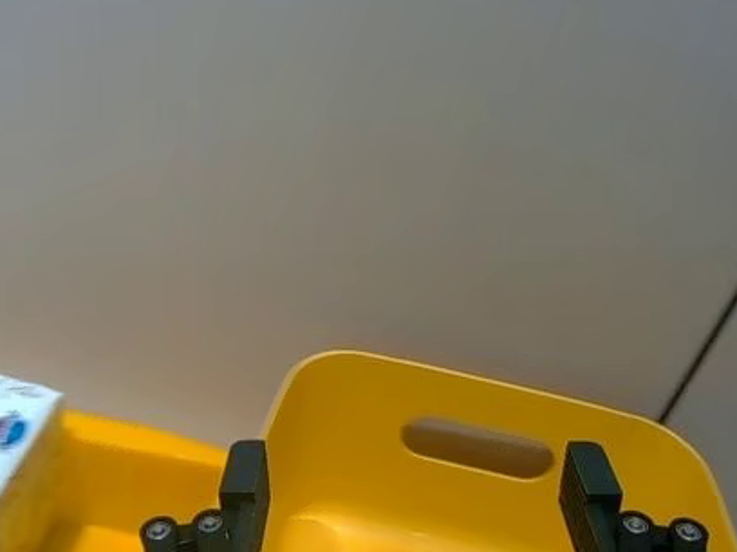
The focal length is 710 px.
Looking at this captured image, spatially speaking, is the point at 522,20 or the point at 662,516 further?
the point at 662,516

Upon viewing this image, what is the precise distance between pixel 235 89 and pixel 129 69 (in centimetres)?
4.6

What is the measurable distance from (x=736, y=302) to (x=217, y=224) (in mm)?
236

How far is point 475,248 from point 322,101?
92 mm

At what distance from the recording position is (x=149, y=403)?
40.5 centimetres

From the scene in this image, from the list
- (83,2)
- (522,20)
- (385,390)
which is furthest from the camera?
(385,390)

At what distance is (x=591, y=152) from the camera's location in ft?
0.939

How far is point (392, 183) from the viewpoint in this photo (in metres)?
0.309

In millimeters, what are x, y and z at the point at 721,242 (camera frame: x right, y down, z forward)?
(148, -14, 296)

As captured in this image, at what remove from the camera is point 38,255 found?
36.2 cm

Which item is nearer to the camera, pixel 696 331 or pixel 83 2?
pixel 83 2

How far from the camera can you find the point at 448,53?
276mm

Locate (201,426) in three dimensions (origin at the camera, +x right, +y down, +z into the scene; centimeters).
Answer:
(-9.7, 8.8, 40.8)

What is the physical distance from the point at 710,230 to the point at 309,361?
18.3 centimetres

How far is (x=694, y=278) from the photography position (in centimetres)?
30.7

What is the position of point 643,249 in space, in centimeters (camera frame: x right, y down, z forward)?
(11.8, -1.1, 30.4)

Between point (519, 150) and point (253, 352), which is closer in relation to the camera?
point (519, 150)

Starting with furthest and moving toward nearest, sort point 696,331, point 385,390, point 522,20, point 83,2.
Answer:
point 385,390
point 696,331
point 83,2
point 522,20

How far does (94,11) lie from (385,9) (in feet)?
0.386

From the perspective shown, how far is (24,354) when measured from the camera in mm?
401

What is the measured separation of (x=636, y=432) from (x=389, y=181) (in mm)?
174

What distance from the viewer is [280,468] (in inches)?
13.74

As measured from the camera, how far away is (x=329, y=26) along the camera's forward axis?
0.913 ft
